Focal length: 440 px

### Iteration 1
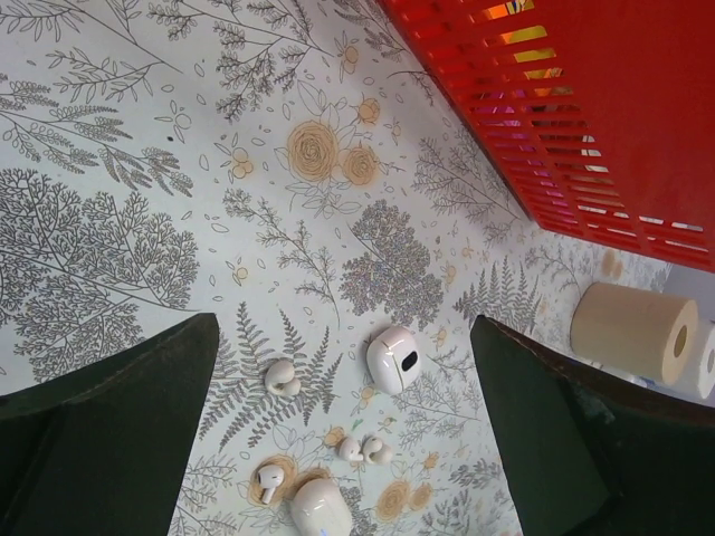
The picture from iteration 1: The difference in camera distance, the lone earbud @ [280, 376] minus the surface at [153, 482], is 7.8 in.
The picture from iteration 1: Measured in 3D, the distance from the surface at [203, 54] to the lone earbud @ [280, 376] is 8.0 in.

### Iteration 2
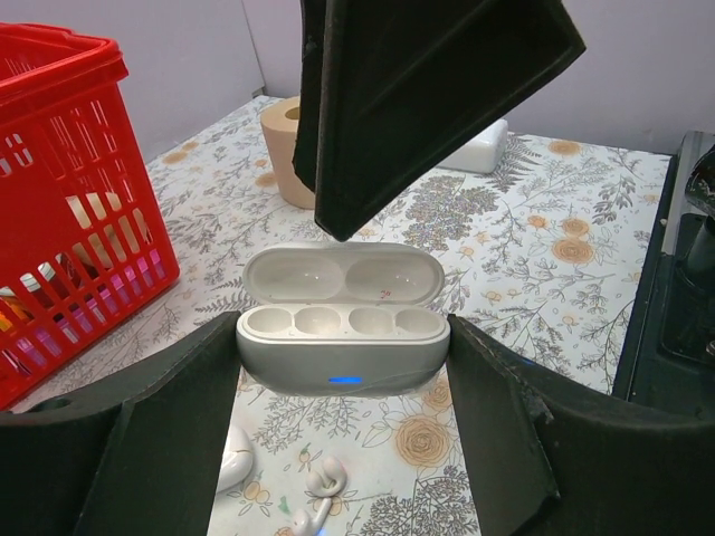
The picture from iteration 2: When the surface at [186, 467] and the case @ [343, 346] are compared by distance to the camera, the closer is the surface at [186, 467].

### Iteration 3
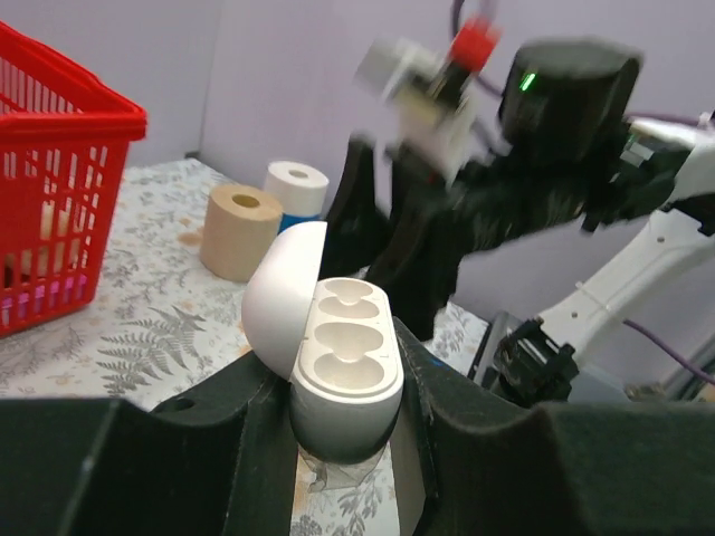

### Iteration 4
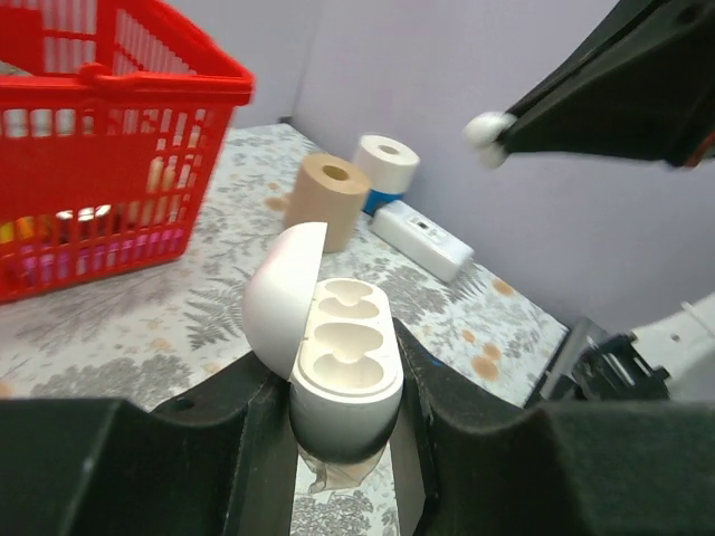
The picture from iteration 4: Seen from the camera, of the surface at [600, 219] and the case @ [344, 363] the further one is the surface at [600, 219].
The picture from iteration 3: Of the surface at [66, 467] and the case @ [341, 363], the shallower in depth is the surface at [66, 467].
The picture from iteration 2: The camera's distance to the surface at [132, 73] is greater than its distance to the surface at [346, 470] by 14.4 in.
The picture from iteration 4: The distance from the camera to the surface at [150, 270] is 20.2 in.
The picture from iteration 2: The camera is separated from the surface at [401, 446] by 12.7 in.
